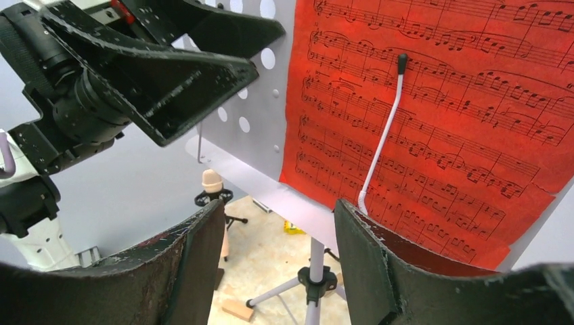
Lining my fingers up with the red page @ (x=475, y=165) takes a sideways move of 12 cm to the right.
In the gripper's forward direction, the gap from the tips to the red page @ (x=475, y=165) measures 4 cm.
